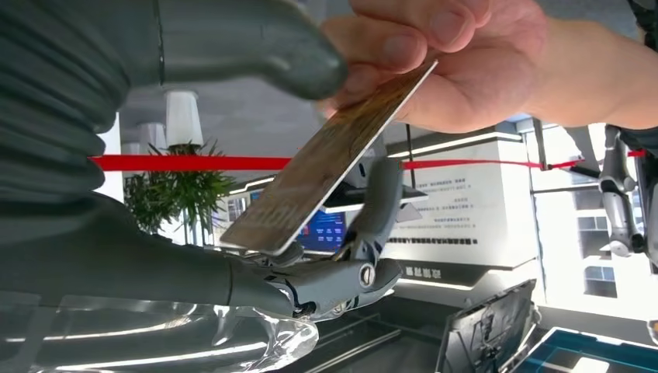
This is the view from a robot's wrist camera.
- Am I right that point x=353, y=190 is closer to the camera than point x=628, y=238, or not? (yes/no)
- Yes.
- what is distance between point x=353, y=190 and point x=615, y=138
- About 1.39 m apart.
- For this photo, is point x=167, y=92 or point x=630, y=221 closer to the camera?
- Point x=630, y=221 is in front.
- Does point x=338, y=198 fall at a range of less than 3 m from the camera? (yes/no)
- Yes.
